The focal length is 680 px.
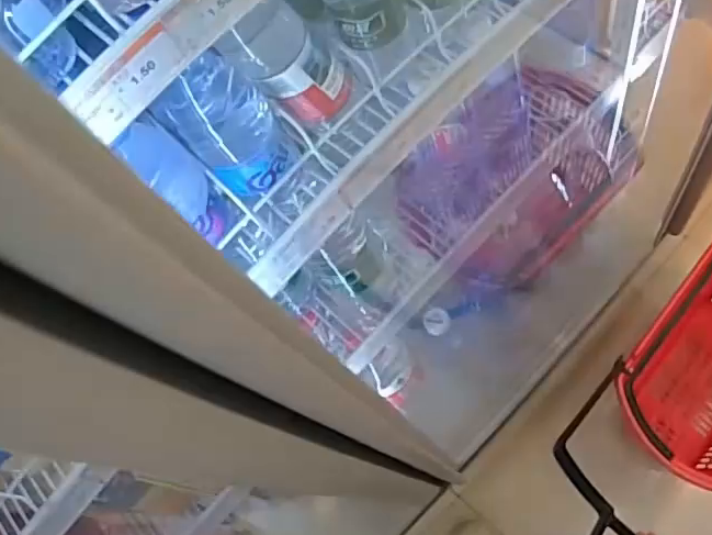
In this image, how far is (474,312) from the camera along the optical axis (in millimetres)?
1123

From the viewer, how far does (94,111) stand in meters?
0.335

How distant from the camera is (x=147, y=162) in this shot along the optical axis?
47.5cm

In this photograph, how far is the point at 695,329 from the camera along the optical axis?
133.7cm

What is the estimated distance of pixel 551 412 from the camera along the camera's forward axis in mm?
1419

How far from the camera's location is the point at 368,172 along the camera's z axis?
0.598m

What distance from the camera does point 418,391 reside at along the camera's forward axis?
1104 mm

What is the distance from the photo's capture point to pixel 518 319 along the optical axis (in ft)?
4.002

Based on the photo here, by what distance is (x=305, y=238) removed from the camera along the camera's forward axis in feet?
1.935
